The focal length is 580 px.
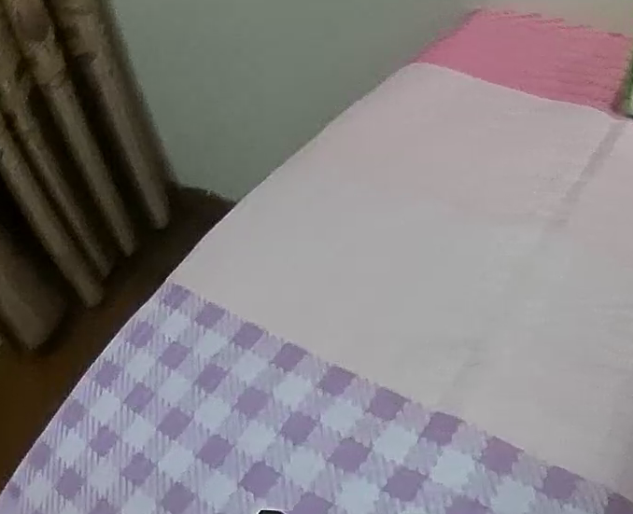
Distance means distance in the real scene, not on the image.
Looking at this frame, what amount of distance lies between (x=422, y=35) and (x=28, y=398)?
89.2 centimetres

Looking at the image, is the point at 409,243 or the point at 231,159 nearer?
the point at 409,243

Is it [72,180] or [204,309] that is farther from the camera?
[72,180]

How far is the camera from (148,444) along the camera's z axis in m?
0.236

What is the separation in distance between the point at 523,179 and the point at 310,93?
480 millimetres

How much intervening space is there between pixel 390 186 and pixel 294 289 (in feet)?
0.279

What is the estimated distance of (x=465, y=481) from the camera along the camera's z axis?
0.633 feet

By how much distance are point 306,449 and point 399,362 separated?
0.053 metres

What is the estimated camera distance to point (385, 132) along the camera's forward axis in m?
0.356

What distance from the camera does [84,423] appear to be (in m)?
0.251

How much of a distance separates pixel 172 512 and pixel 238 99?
0.707 metres

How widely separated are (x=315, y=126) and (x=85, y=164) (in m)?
0.433

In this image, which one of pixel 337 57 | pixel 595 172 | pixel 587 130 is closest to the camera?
pixel 595 172

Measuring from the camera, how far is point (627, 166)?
0.300 meters

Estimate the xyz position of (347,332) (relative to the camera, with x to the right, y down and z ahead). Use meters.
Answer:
(0.014, 0.033, 0.252)

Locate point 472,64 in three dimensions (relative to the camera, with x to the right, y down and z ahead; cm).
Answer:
(10.9, -14.9, 40.9)

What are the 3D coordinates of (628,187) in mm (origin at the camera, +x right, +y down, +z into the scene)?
(171, -44, 287)

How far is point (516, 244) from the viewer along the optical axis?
27.0 centimetres

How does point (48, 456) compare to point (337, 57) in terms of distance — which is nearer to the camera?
point (48, 456)

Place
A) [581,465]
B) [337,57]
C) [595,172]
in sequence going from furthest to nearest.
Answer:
[337,57] > [595,172] > [581,465]

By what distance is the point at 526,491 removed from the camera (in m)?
0.184

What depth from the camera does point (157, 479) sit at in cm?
22.4

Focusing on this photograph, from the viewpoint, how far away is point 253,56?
752 mm
